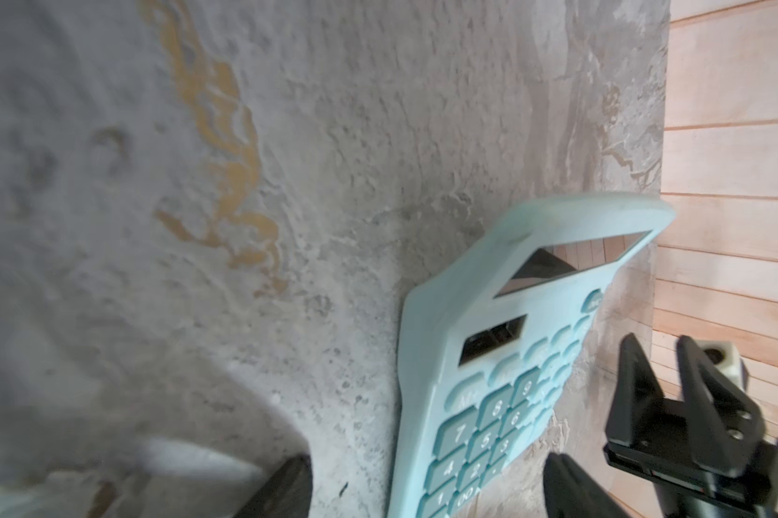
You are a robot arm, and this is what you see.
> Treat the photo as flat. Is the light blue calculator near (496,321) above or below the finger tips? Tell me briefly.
In the photo, the light blue calculator near (496,321) is above the finger tips.
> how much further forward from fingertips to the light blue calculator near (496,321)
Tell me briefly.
The light blue calculator near (496,321) is 0.7 in ahead.
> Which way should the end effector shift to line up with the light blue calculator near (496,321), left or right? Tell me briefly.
Right.
